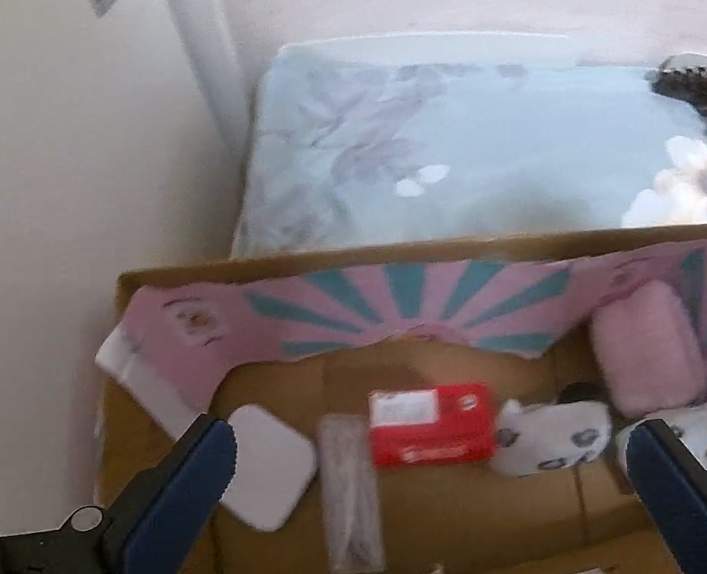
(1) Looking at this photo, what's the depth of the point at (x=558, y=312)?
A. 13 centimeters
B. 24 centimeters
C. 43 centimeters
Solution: B.
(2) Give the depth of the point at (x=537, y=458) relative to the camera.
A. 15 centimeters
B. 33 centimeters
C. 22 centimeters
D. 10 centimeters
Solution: C.
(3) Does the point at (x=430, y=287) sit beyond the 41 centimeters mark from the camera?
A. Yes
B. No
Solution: B.
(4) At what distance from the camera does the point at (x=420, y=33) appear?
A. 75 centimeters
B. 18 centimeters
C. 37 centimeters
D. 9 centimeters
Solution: C.
